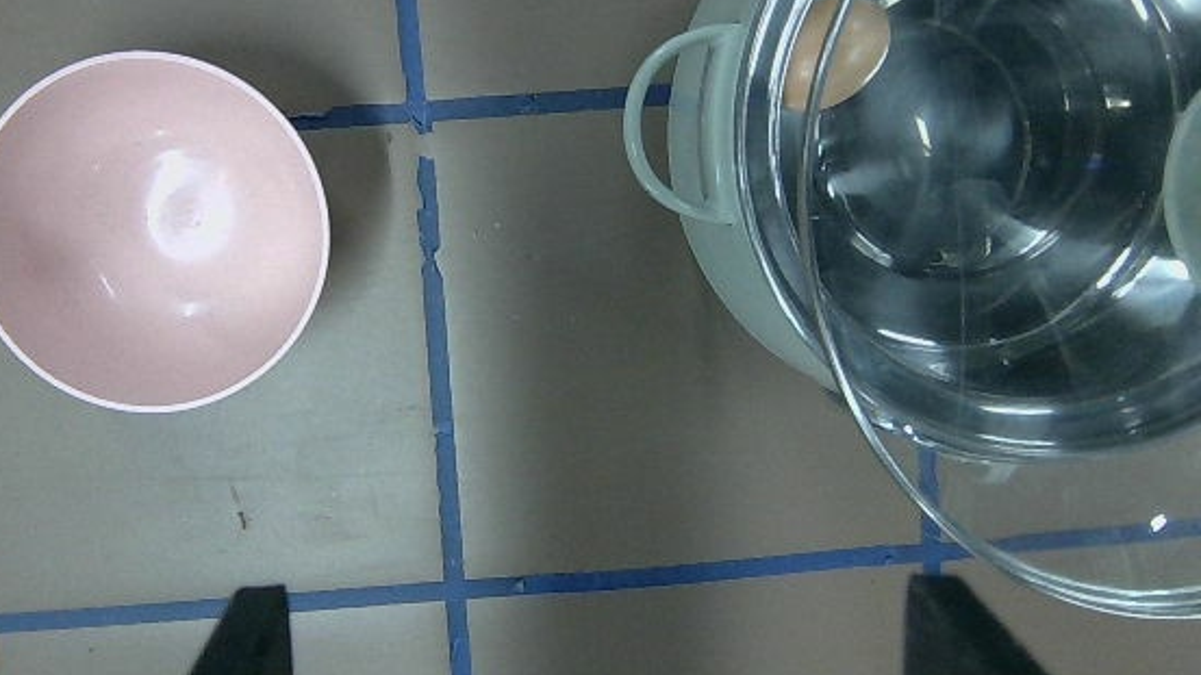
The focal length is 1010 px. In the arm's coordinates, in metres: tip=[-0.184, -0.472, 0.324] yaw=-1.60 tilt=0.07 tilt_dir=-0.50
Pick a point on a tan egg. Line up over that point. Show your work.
Tan egg: pixel (865, 37)
Going straight down, the gripper lands at: (523, 328)
Error right in the picture ≈ 0.137 m
Error up in the picture ≈ 0.126 m
Picture right, in the arm's axes = (cos(yaw), sin(yaw)) = (cos(-1.60), sin(-1.60)) = (-0.029, -1.000)
Picture up, in the arm's axes = (-sin(yaw), cos(yaw)) = (1.000, -0.029)
Move = error right × picture right + error up × picture up = 0.137 × (-0.029, -1.000) + 0.126 × (1.000, -0.029) = (0.122, -0.141) m
Target = tip + move = (-0.184, -0.472) + (0.122, -0.141) = (-0.062, -0.613) m
Length of the move = √(0.122² + (-0.141)²) = 0.186 m
Already lined up (within 0.02 m)? 0.186 ≥ 0.02, so no
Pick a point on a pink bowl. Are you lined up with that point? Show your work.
Pink bowl: pixel (146, 205)
Going straight down, the gripper lands at: (523, 328)
Error right in the picture ≈ -0.175 m
Error up in the picture ≈ 0.064 m
Picture right, in the arm's axes = (cos(yaw), sin(yaw)) = (cos(-1.60), sin(-1.60)) = (-0.029, -1.000)
Picture up, in the arm's axes = (-sin(yaw), cos(yaw)) = (1.000, -0.029)
Move = error right × picture right + error up × picture up = -0.175 × (-0.029, -1.000) + 0.064 × (1.000, -0.029) = (0.069, 0.173) m
Target = tip + move = (-0.184, -0.472) + (0.069, 0.173) = (-0.115, -0.299) m
Length of the move = √(0.069² + 0.173²) = 0.186 m
Lined up (within 0.02 m)? 0.186 ≥ 0.02, so no
